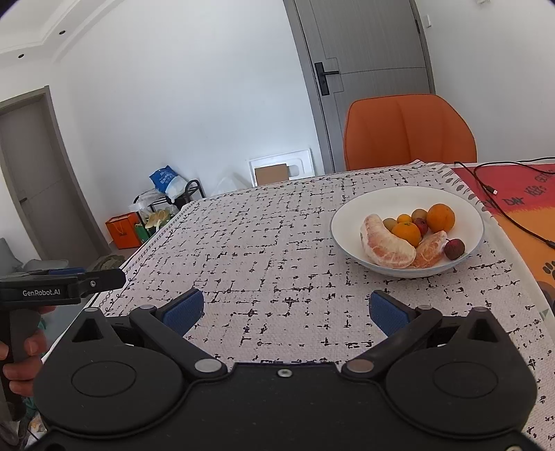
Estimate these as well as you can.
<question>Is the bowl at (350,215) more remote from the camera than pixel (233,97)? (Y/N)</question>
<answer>N</answer>
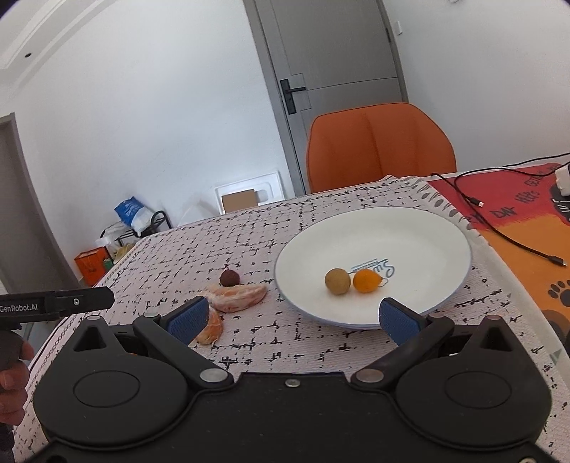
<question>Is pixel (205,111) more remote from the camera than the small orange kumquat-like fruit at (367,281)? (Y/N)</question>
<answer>Y</answer>
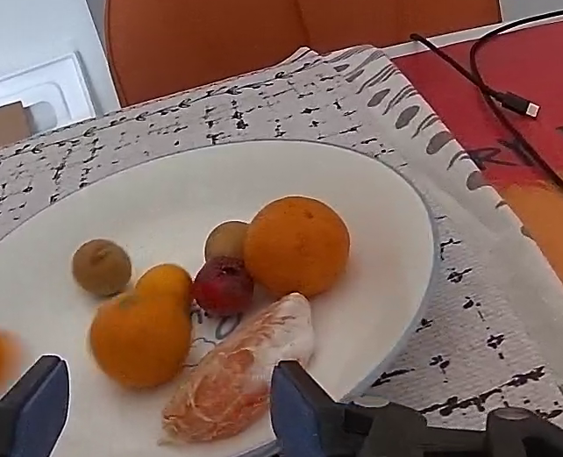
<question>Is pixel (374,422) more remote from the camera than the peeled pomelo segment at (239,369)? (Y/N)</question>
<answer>N</answer>
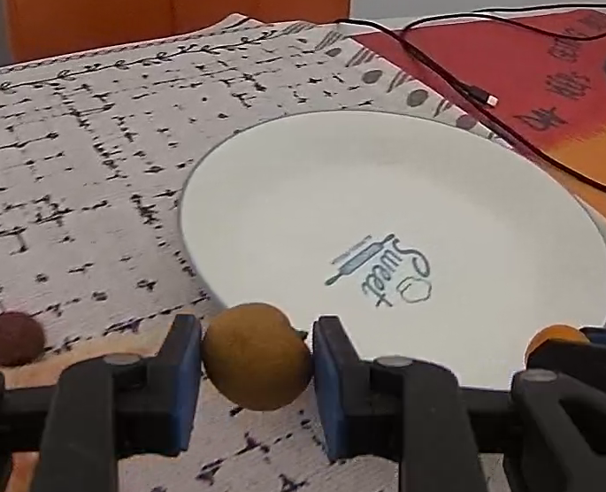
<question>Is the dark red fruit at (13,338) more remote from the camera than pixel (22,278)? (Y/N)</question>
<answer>N</answer>
